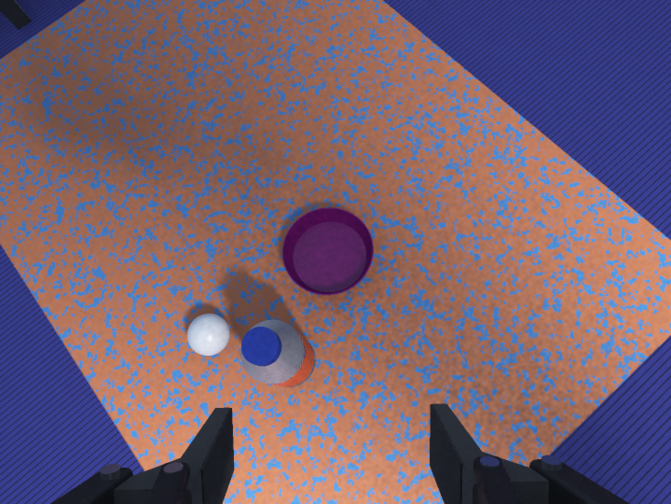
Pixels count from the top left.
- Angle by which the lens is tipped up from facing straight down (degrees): 18
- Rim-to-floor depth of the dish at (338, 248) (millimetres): 22
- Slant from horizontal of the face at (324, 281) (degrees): 0
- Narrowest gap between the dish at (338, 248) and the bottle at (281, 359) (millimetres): 43
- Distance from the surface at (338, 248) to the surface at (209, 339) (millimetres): 167
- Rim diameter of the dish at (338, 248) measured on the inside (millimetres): 95
